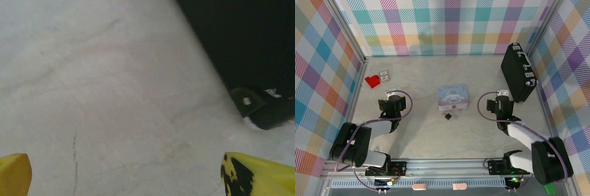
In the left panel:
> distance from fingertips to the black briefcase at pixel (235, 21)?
0.15 m
